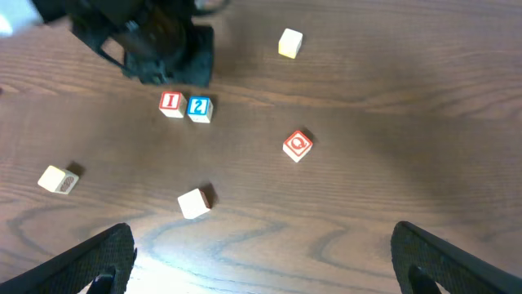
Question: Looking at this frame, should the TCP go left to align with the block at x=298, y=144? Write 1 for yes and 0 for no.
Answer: 0

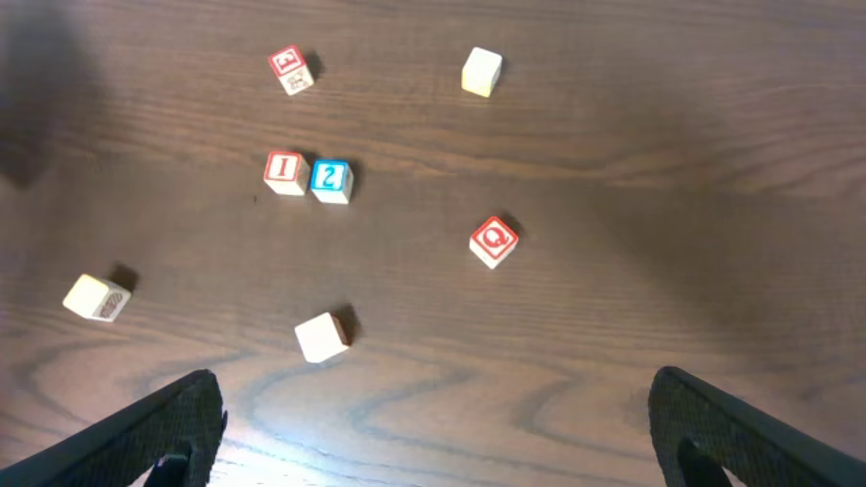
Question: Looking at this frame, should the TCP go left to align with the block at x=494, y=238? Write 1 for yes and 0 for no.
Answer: 0

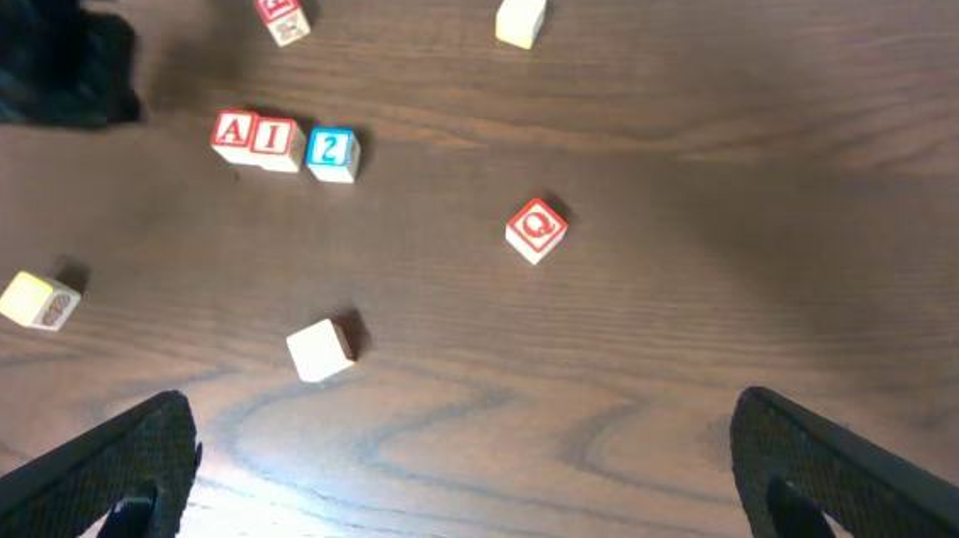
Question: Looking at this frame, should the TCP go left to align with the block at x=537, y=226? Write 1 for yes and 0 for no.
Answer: 0

